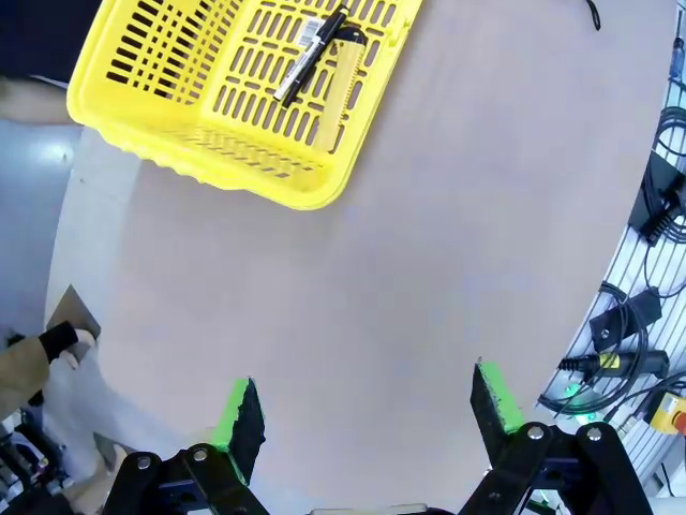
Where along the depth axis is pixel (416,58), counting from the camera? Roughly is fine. 39 cm
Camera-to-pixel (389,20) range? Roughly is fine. 38 cm
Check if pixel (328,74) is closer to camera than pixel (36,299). Yes
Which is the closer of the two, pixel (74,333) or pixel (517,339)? Pixel (517,339)
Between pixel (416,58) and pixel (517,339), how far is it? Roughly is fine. 35 cm
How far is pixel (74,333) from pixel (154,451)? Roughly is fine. 70 cm
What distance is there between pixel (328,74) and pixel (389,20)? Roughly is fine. 10 cm
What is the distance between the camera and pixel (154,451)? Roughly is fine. 161 cm
